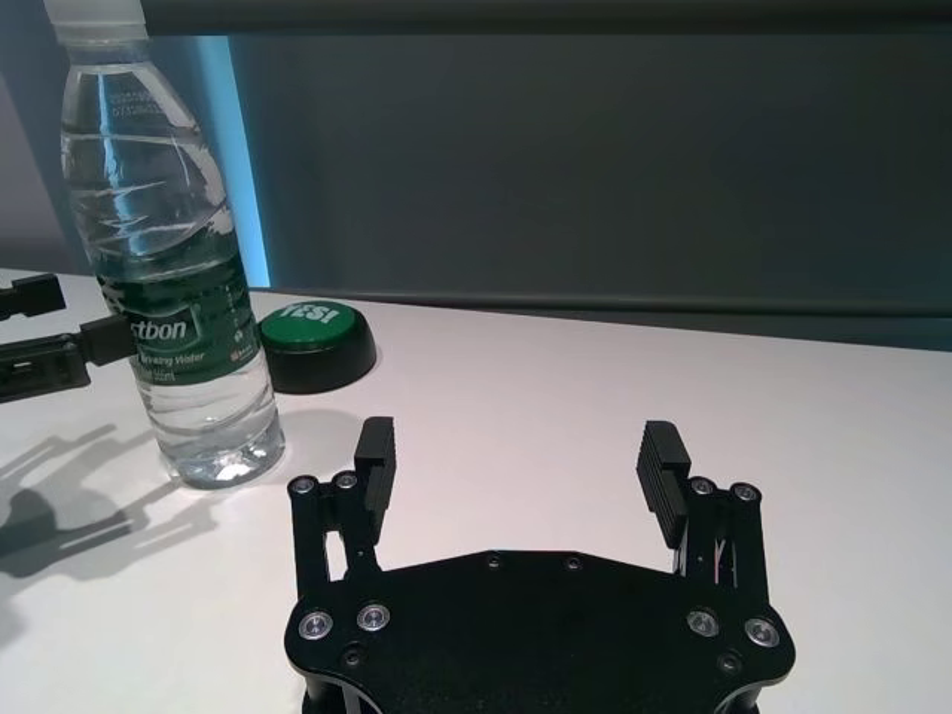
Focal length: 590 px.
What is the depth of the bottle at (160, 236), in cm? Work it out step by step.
True size ≈ 5.9 cm
Opposite edges: (90, 257), (230, 217)
Size in the image = √((230 - 90)² + (257 - 217)²) = 146 px
Depth = focal length · true size / size in the image = 590 · 5.9 / 146 = 23.8 cm
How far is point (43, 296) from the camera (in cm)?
29.3
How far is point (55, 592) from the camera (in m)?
0.257
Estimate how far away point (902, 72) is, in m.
0.603
